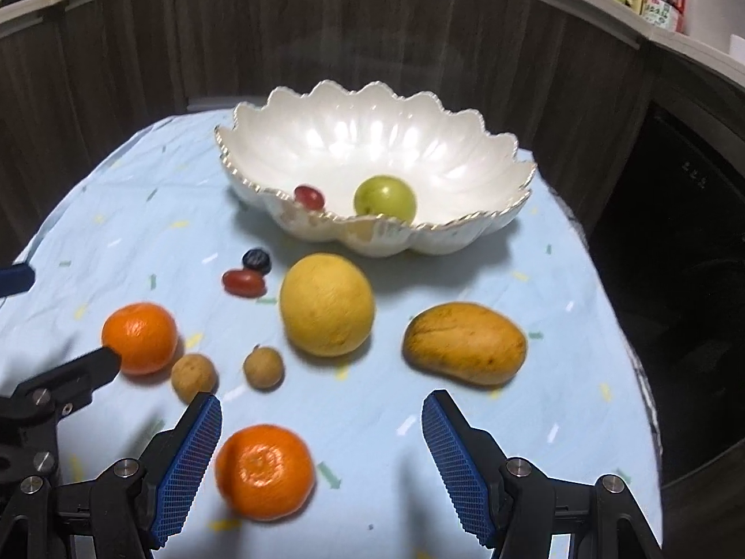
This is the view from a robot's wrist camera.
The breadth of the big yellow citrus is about 5.1 centimetres.
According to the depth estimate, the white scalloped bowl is 33.8 centimetres from the camera.
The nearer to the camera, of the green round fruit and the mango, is the mango.
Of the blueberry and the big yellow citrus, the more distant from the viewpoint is the blueberry.
